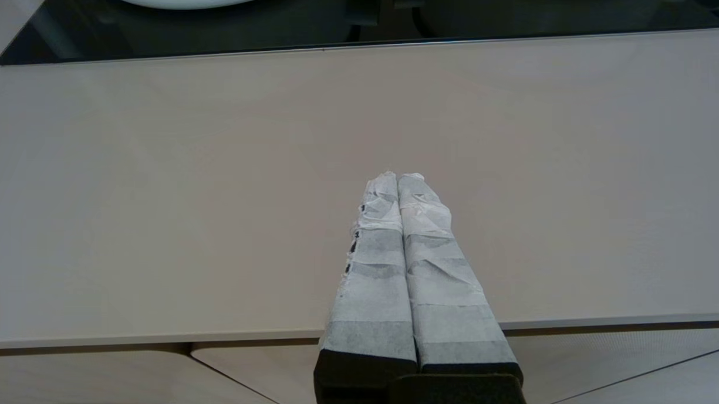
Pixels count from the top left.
Input: How far does the camera sit from the spot at (x=651, y=240)?
Output: approx. 243 millimeters
Input: Work out how far the spot at (x=183, y=198) is from the camera's viewpoint.
Output: approx. 279 millimeters
Input: how far apart the spot at (x=300, y=263) and the spot at (x=579, y=138)
Output: approx. 238 millimeters
Input: Which is nearest the camera out of the spot at (x=300, y=263) and the spot at (x=393, y=145)?
Output: the spot at (x=300, y=263)
Input: From where this photo was taken, how far away is the spot at (x=579, y=138)?
Output: approx. 300 millimeters
Input: From where this photo was taken, how far away is the spot at (x=540, y=57)?
Output: approx. 367 millimeters
Input: Does the spot at (x=412, y=51) lie beyond 200 millimeters of the camera? Yes or no?
Output: yes
